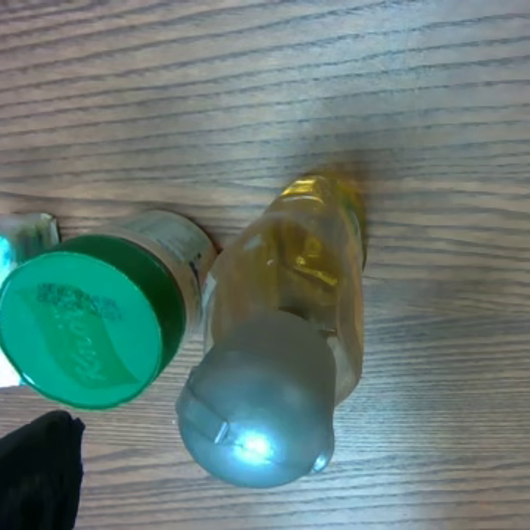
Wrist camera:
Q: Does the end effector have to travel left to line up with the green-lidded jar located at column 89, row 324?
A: Yes
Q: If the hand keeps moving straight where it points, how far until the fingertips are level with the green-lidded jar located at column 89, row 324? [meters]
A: 0.079 m
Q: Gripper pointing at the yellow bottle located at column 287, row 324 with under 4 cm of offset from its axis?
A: Yes
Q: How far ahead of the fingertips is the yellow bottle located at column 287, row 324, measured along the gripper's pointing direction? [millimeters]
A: 18 mm
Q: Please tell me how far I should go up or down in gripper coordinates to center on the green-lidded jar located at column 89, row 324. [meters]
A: Down: 0.023 m
